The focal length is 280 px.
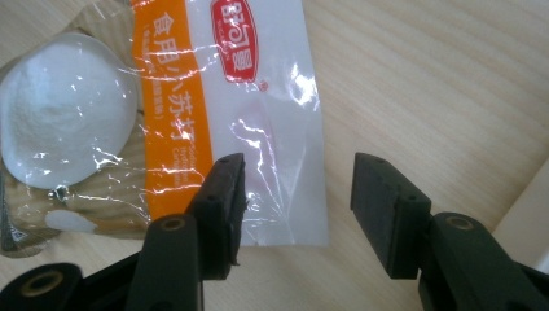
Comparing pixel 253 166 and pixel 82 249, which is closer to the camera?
pixel 253 166

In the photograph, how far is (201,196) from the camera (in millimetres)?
76

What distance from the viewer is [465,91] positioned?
0.462 ft

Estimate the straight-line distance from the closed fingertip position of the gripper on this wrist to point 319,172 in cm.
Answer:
4.4

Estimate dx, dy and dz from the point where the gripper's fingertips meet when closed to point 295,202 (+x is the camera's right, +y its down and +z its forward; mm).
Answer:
(3, 19, 42)

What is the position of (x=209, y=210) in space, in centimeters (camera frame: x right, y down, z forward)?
(-1.6, 1.4, 7.2)

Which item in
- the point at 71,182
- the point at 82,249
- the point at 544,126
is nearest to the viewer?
the point at 544,126

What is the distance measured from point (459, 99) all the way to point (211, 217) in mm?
137

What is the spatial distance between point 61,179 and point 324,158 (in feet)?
0.476

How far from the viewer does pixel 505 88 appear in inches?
5.40

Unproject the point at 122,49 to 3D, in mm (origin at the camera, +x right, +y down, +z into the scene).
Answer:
(-86, -60, 159)

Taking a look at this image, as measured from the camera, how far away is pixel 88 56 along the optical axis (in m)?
0.163

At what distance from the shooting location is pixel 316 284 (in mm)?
149

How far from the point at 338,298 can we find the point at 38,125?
7.59 inches

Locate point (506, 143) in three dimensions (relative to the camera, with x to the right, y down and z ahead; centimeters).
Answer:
(11.3, -0.6, 13.5)

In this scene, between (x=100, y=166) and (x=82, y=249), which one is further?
(x=82, y=249)

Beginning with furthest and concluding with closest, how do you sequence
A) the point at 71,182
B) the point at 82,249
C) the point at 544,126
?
the point at 82,249 → the point at 71,182 → the point at 544,126

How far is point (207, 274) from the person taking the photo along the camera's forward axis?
0.075m

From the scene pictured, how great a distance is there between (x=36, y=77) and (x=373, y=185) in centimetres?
19.6

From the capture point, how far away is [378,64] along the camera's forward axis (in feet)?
0.494

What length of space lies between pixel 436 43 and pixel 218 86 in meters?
0.117

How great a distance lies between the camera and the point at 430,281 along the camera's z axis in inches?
2.61

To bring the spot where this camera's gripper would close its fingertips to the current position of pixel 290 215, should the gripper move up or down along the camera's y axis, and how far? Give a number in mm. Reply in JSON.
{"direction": "down", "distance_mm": 27}

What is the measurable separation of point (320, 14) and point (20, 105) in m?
0.183

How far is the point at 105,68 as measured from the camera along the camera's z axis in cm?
16.1

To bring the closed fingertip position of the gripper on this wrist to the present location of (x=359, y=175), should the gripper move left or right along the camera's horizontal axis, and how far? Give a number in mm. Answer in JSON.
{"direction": "right", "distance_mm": 21}
